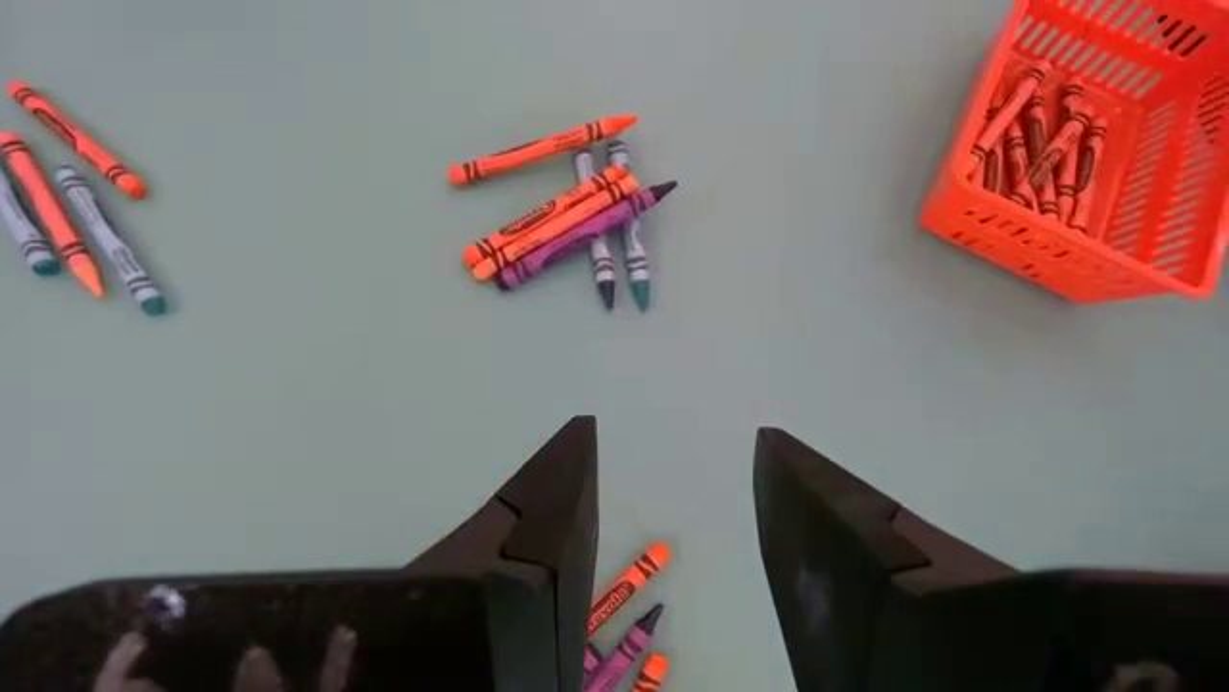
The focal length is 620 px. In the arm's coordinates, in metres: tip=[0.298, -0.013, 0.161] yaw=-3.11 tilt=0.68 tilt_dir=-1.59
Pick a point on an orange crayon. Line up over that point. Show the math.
Orange crayon: pixel (14, 152)
Where the gripper would land: (627, 514)
Gap right in the picture ≈ -0.283 m
Gap up in the picture ≈ 0.156 m
Picture right, in the arm's axes = (cos(yaw), sin(yaw)) = (cos(-3.11), sin(-3.11)) = (-1.000, -0.032)
Picture up, in the arm's axes = (-sin(yaw), cos(yaw)) = (0.032, -1.000)
Move = gap right · picture right + gap up · picture up = -0.283 · (-1.000, -0.032) + 0.156 · (0.032, -1.000) = (0.288, -0.147) m
Goal = tip + move = (0.298, -0.013) + (0.288, -0.147) = (0.586, -0.160) m
Length of the move = √(0.288² + (-0.147)²) = 0.323 m
Lined up before moving (within 0.02 m)? 0.323 ≥ 0.02, so no
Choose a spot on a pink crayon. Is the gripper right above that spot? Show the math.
Pink crayon: pixel (607, 220)
Where the gripper would land: (627, 514)
Gap right in the picture ≈ -0.010 m
Gap up in the picture ≈ 0.129 m
Picture right, in the arm's axes = (cos(yaw), sin(yaw)) = (cos(-3.11), sin(-3.11)) = (-1.000, -0.032)
Picture up, in the arm's axes = (-sin(yaw), cos(yaw)) = (0.032, -1.000)
Move = gap right · picture right + gap up · picture up = -0.010 · (-1.000, -0.032) + 0.129 · (0.032, -1.000) = (0.014, -0.129) m
Goal = tip + move = (0.298, -0.013) + (0.014, -0.129) = (0.312, -0.142) m
Length of the move = √(0.014² + (-0.129)²) = 0.130 m
Lined up (within 0.02 m)? 0.130 ≥ 0.02, so no
